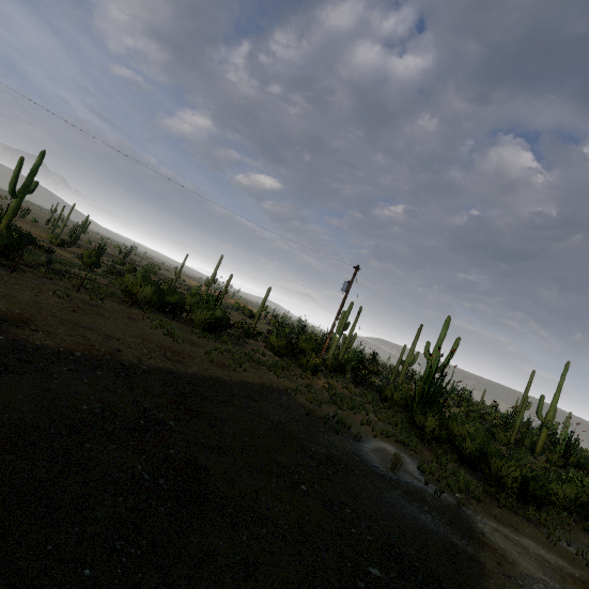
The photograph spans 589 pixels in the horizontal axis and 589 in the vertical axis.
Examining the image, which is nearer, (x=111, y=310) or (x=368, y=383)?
(x=111, y=310)

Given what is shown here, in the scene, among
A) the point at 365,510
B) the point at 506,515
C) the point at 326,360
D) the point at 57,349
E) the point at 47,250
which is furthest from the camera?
the point at 47,250

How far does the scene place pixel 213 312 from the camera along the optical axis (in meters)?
20.2

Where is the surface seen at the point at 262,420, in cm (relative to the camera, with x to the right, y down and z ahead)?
(-89, 362, 1004)

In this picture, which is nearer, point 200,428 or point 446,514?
point 200,428

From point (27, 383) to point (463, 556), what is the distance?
30.4 feet

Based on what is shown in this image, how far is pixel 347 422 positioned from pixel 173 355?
288 inches

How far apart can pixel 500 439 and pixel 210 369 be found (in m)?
29.9

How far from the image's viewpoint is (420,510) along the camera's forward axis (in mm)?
8739

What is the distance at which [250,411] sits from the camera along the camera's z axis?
10469 millimetres

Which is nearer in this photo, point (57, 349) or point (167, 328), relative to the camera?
point (57, 349)

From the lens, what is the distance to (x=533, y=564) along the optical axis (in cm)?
851

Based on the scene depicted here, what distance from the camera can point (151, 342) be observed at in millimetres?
13792

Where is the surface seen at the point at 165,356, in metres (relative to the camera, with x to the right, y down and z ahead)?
(-4.65, 2.24, 12.75)

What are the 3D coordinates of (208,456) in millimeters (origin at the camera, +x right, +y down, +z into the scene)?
(-1590, 3065, 6675)

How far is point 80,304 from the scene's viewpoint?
14.8 meters

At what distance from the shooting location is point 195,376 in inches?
458

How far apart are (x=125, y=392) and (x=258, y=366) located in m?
11.0

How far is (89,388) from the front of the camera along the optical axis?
7.26m

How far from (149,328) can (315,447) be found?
961 cm

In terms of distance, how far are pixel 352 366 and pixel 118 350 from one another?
20939 millimetres

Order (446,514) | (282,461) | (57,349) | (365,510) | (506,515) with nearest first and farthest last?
(365,510), (282,461), (57,349), (446,514), (506,515)

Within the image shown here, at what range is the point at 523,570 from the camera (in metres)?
7.91
